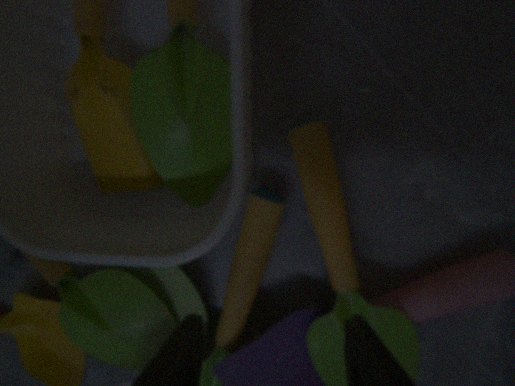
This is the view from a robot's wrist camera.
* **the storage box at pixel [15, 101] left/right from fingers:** left: 16.3 cm
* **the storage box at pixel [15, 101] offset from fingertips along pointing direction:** 10.9 cm
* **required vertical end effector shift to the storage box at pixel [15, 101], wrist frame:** up: 5.1 cm
